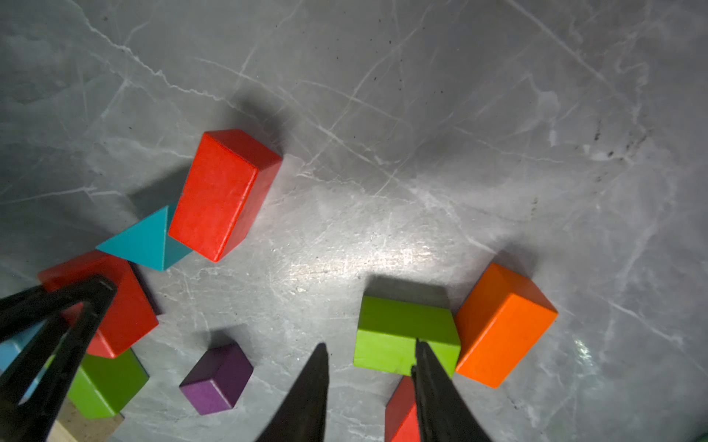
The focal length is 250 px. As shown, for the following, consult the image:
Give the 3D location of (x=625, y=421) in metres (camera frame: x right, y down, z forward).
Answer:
(0.204, 0.147, 0.189)

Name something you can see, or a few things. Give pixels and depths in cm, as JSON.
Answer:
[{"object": "orange bar", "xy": [502, 325], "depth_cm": 13.6}, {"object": "green bar", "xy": [402, 321], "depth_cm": 15.4}]

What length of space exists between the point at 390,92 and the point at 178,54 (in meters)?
0.116

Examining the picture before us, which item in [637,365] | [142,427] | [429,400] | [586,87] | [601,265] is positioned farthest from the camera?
[142,427]

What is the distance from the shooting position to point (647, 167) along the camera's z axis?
0.431 feet

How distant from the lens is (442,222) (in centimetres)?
15.1

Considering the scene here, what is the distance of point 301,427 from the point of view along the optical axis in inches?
2.67

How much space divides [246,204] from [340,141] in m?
0.060

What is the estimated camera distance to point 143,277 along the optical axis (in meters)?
0.184

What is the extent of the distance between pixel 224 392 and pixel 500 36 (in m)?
0.262

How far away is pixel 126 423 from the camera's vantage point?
9.60 inches

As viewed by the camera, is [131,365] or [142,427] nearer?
[131,365]

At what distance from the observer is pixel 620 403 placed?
18.4 cm

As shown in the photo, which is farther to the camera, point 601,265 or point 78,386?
point 78,386

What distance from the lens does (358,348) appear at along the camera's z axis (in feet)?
0.492

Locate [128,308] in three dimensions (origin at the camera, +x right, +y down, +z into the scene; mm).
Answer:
(-159, 59, 170)

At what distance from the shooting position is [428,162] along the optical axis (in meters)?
0.140

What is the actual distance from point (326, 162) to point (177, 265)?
13.2cm
